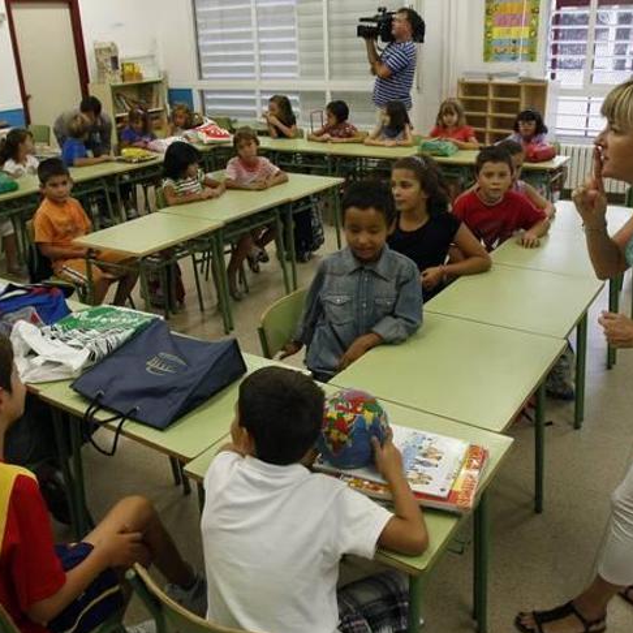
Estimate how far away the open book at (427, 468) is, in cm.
151.7
